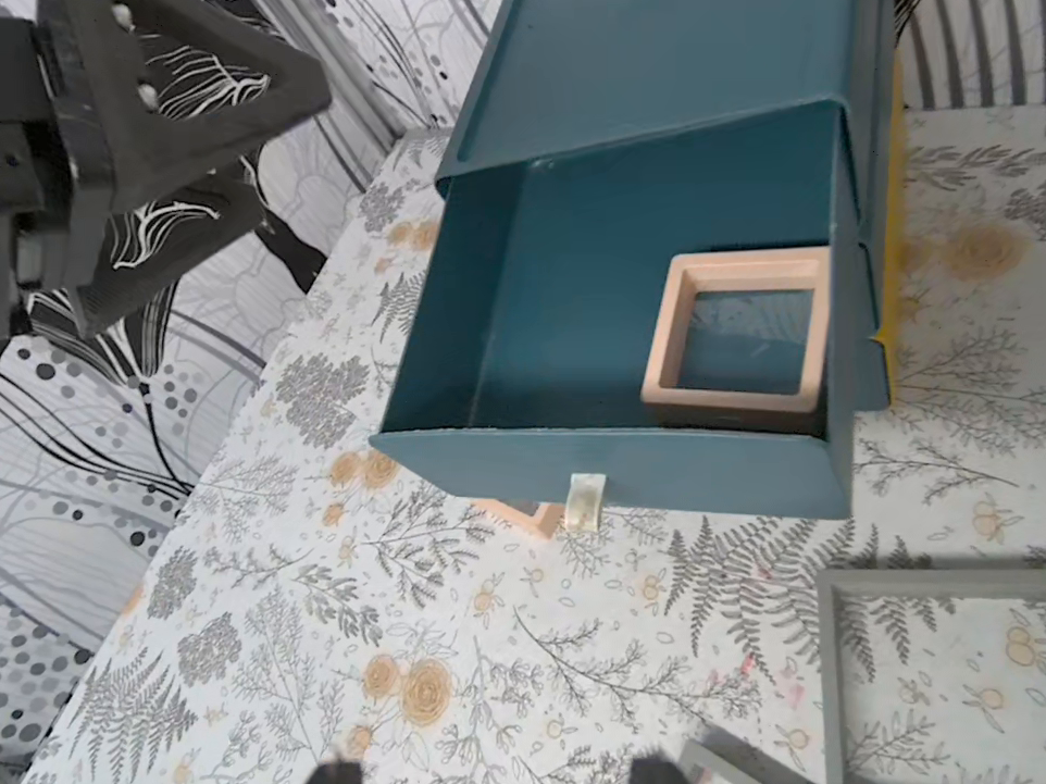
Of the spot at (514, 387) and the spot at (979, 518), the spot at (514, 387) is higher.
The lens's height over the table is 42.3 cm.
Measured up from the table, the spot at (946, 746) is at 0.0 cm.
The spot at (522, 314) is 15.3 cm above the table.
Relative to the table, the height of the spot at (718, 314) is 15.6 cm.
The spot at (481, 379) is 15.1 cm above the table.
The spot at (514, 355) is 15.2 cm above the table.
